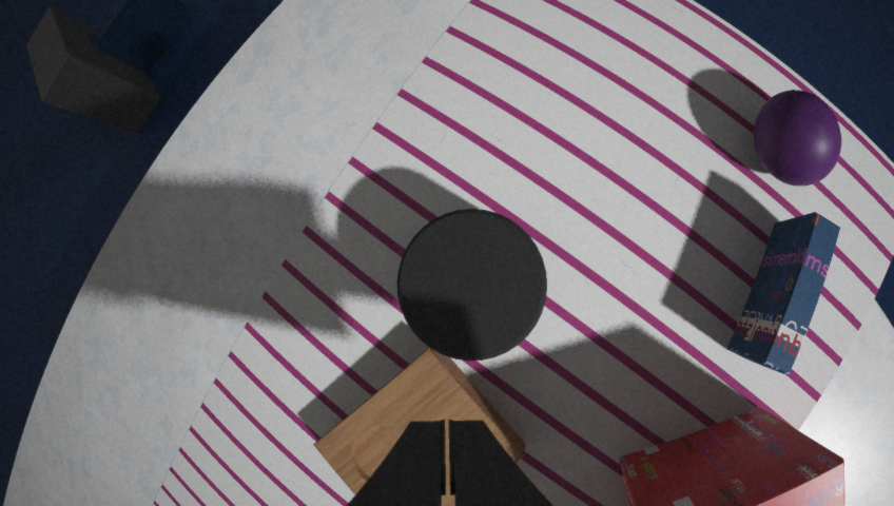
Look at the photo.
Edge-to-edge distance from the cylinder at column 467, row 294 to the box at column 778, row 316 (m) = 0.08
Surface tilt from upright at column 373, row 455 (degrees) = 90
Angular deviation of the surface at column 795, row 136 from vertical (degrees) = 52
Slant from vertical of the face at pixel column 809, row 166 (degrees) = 38
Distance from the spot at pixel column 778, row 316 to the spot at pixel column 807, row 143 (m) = 0.06
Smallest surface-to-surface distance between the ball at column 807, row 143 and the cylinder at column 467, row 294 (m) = 0.09
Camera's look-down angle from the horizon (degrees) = 77
